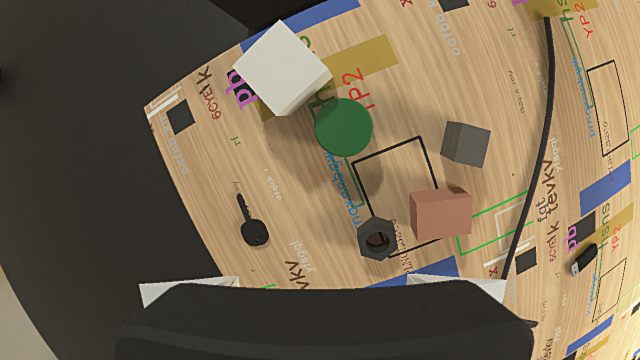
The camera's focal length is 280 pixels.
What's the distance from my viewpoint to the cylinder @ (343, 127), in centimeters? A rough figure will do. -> 20 cm
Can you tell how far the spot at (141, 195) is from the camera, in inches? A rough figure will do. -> 41 in
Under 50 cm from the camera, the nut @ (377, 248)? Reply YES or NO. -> YES
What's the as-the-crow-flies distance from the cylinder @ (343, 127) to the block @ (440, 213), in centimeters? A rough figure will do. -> 10 cm
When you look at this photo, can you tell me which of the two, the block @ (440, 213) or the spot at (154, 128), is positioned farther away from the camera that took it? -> The spot at (154, 128)
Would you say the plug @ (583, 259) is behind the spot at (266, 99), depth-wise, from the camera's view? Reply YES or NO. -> YES
